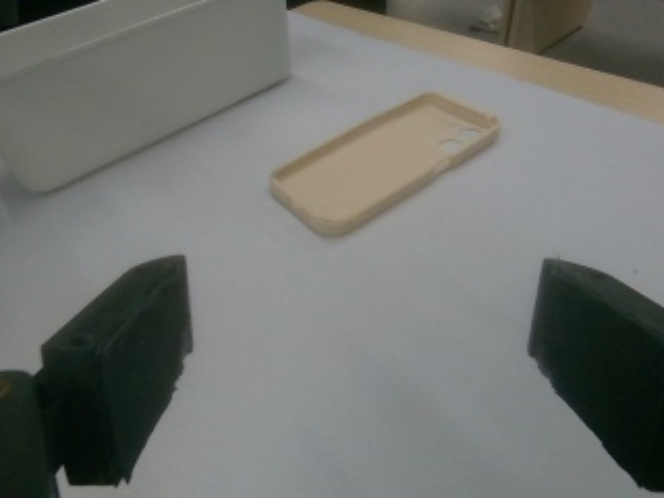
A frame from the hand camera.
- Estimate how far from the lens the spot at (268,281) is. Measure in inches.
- Looking through the camera, the spot at (268,281) is about 10.5 in away.
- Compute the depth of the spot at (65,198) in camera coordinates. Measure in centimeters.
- The distance from the camera to the spot at (65,198) is 34.6 cm.
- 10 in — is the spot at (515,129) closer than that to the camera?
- No.
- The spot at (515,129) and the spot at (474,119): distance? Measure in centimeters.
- A string stretched from the spot at (515,129) to the spot at (474,119) would measure 3.2 cm.
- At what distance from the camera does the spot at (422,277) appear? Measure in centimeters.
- From where the picture was taken, the spot at (422,277) is about 25.9 cm away.
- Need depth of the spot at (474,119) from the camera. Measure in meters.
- The camera sees the spot at (474,119) at a depth of 0.357 m.
